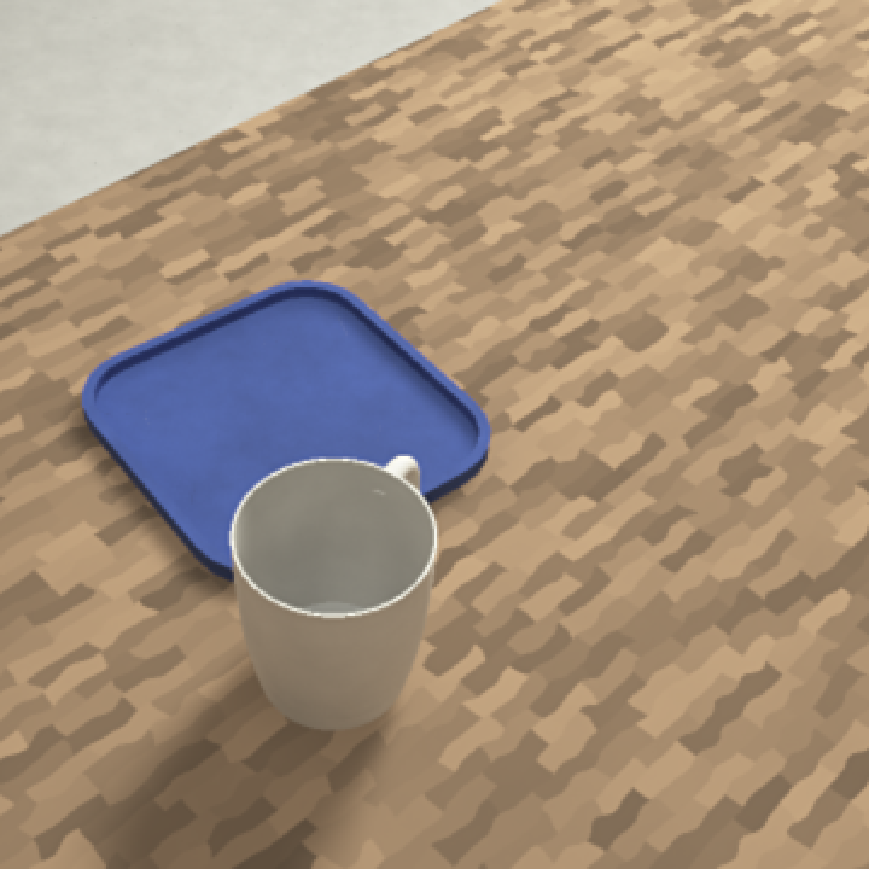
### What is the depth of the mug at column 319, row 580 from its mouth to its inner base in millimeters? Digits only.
90

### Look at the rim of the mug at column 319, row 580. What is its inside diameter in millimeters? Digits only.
81

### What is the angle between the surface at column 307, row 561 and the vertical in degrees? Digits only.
7

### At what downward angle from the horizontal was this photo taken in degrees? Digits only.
45

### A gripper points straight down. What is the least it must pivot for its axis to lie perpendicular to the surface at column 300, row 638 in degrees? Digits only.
89

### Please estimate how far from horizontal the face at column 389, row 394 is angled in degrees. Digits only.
0

